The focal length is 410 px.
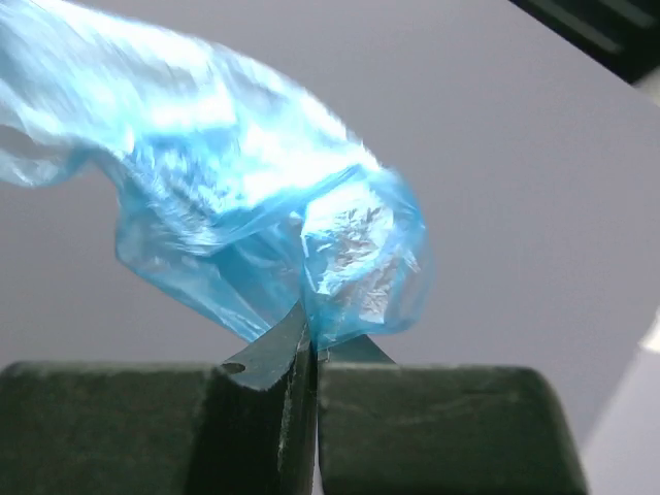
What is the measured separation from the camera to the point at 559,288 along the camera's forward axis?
45.8 centimetres

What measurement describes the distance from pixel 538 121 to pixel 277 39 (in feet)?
0.933

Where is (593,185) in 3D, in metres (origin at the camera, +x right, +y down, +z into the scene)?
(0.281, -0.066, 0.441)

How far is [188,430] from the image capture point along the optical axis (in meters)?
0.031

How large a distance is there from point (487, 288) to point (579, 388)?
166 mm

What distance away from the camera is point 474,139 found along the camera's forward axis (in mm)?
427

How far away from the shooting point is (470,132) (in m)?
0.425

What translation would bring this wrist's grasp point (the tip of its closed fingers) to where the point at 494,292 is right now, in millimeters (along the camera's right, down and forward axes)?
(182, 34, 306)

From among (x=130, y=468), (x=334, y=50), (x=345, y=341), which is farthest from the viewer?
(x=334, y=50)

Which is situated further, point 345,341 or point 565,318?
point 565,318

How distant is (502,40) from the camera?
417mm

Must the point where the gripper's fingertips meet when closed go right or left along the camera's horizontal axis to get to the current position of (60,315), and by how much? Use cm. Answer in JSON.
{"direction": "left", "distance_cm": 30.1}

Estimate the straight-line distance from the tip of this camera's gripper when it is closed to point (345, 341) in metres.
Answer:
0.054

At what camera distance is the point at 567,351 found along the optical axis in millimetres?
466

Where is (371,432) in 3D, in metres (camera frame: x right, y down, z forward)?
(0.003, 0.014, 0.031)

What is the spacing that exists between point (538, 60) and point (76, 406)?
0.498 m

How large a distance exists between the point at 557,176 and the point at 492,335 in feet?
0.622

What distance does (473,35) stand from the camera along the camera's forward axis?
1.359 feet

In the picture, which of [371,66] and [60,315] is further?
[60,315]

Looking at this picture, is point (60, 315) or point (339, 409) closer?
point (339, 409)

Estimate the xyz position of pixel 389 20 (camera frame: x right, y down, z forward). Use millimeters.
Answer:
(52, -228, 408)

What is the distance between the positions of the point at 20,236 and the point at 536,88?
57.5 centimetres

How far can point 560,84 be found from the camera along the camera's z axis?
0.425 metres

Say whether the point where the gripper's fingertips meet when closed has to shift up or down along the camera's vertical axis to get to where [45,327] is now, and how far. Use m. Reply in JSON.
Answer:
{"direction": "down", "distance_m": 0.072}

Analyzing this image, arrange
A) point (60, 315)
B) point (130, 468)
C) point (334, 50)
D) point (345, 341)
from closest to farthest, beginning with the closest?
point (130, 468)
point (345, 341)
point (334, 50)
point (60, 315)

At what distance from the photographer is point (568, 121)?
43.0 centimetres

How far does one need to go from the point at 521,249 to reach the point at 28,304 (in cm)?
54.8
